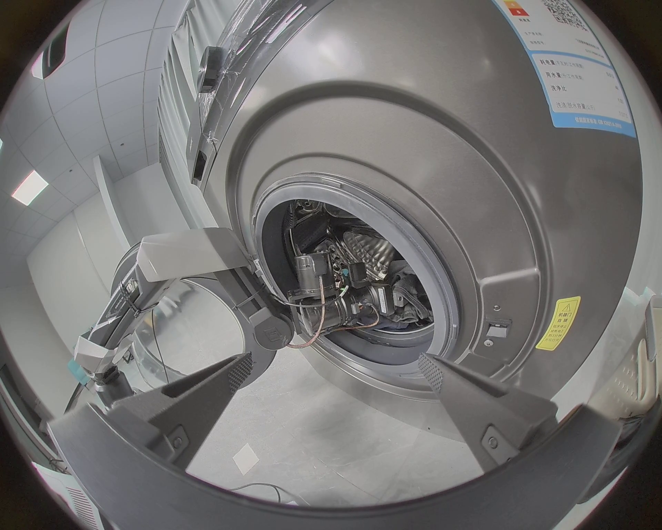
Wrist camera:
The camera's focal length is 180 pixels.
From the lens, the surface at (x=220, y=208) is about 31.2 centimeters away.
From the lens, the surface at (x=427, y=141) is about 8.2 centimeters away.
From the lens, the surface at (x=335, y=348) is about 34.4 centimeters away.
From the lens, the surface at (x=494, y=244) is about 8.8 centimeters away.
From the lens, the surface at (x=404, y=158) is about 9.7 centimeters away.
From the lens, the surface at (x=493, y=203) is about 7.8 centimeters away.
